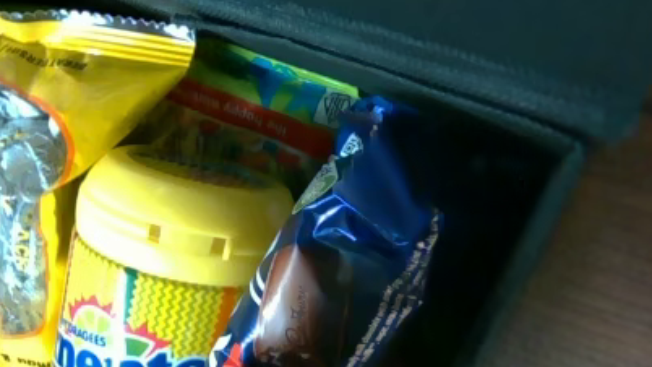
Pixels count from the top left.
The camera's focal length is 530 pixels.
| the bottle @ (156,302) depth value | 10.8 cm |
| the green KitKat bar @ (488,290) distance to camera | green KitKat bar not found |
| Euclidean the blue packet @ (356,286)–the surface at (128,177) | 5.6 cm |
